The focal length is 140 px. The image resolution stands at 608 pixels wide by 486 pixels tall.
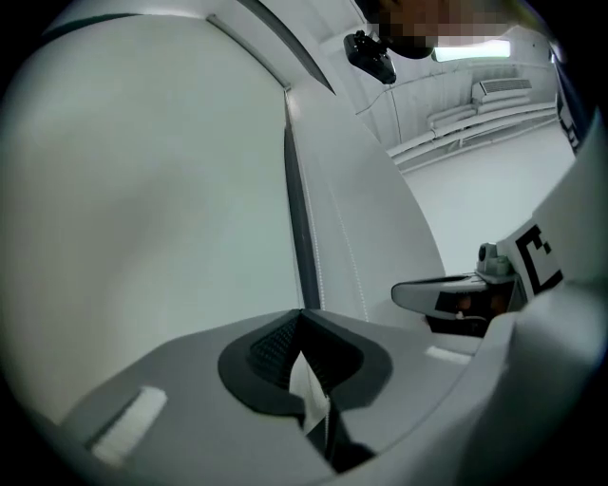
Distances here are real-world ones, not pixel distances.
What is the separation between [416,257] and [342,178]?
236mm

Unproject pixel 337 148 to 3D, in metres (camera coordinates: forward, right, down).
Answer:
(0.355, 0.102, -0.262)

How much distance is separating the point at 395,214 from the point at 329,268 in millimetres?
167

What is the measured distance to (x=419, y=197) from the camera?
1478mm

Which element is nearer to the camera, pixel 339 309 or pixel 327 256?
pixel 339 309

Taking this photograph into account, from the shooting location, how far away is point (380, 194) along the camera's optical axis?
0.860 ft

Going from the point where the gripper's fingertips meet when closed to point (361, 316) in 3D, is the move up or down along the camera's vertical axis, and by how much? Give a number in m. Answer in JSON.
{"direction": "down", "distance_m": 0.082}

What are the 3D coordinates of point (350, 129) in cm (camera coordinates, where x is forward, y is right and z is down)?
(34.8, 14.3, -33.1)

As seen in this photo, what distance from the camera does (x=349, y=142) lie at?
338mm

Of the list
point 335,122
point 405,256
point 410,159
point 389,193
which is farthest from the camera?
point 410,159

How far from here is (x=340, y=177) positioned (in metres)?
0.33

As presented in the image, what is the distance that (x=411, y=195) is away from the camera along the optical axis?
0.22m

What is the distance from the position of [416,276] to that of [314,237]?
8.52 inches

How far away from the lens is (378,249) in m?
0.24

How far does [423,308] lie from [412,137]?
2.40 m

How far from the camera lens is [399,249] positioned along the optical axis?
22.1 centimetres

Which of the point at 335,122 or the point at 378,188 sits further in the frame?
the point at 335,122

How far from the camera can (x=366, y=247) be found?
25.8cm

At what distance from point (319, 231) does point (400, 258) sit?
17.7cm

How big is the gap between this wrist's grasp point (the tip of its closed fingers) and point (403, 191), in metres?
0.27

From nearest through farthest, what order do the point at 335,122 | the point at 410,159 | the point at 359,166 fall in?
the point at 359,166 < the point at 335,122 < the point at 410,159

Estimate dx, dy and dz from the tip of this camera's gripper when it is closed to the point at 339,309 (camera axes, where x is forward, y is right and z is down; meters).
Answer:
(0.145, 0.065, 0.078)

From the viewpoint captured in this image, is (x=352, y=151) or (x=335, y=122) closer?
(x=352, y=151)

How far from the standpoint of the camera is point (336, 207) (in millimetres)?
316

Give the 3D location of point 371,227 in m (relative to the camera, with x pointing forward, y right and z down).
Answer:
(0.259, 0.135, -0.028)

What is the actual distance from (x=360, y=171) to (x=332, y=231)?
0.517ft
